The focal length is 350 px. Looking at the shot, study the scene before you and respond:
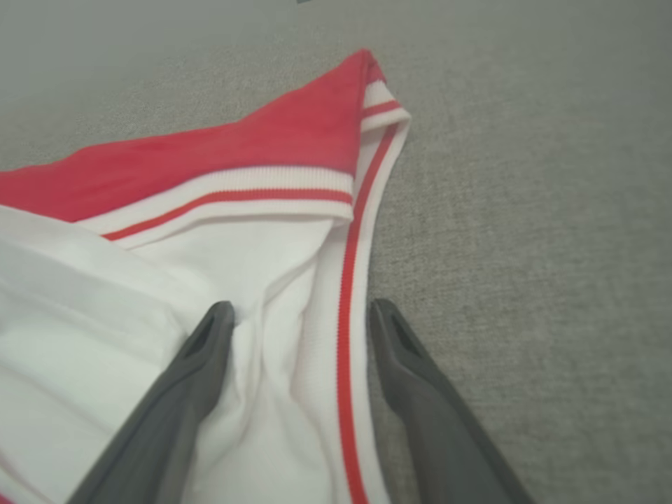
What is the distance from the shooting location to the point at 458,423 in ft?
0.219

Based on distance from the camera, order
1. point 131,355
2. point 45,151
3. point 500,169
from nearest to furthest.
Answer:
point 131,355 < point 500,169 < point 45,151

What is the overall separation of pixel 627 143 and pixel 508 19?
8.8 centimetres

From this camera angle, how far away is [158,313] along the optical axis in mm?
95

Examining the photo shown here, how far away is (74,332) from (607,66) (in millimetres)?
199

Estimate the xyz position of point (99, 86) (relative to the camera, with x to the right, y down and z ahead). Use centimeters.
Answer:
(-18.0, -12.6, 25.0)

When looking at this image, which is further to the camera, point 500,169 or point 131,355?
point 500,169

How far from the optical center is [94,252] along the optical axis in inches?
4.03

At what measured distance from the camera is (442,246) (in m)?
0.101

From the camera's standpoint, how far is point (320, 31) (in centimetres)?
20.1

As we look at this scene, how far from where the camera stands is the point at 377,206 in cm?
11.4

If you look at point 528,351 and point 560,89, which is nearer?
point 528,351

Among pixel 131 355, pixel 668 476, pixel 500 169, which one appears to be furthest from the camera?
pixel 500 169

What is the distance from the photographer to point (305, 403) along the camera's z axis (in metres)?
0.081

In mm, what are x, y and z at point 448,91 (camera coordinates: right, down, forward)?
(42, -61, 140)

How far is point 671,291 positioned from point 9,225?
0.182 m

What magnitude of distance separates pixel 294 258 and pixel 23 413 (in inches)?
3.63

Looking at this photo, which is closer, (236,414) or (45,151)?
(236,414)

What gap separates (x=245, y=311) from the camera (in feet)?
0.312

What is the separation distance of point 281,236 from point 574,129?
0.318 ft

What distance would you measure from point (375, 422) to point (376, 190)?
7.1cm

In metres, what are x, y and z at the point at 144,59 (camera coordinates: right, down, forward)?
(-0.148, -0.149, 0.260)

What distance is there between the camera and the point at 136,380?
0.087 meters
